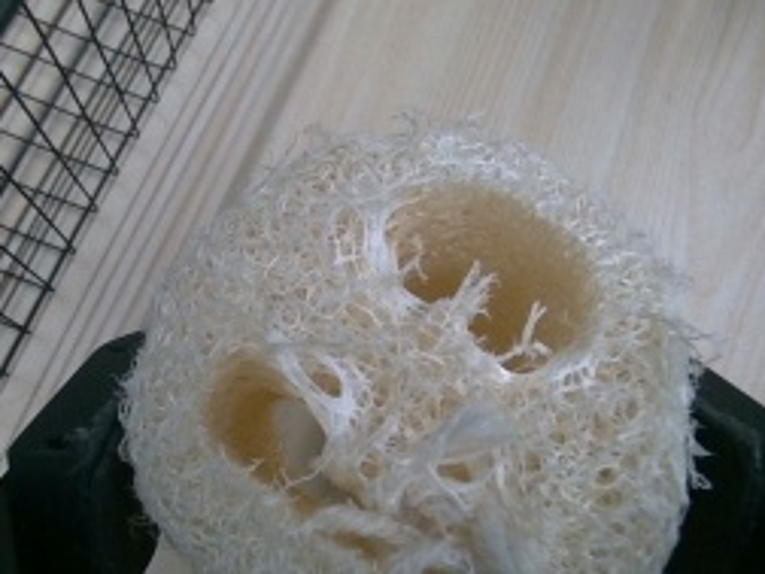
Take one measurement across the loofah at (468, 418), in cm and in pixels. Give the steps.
Actual span ≈ 6.0 cm
Opposite edges: (159, 303), (688, 501)
Apparent span = √((688 − 159)² + (501 − 303)²) = 565 px
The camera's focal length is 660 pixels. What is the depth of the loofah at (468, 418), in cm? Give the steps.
Distance = focal length × actual span ÷ apparent span = 660 × 6.0 ÷ 565 = 7.0 cm
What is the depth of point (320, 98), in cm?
20.6
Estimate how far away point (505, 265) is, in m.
0.078
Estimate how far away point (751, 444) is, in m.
0.070
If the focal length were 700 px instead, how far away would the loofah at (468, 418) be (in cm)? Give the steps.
Distance = focal length × actual span ÷ apparent span = 700 × 6.0 ÷ 565 = 7.4 cm
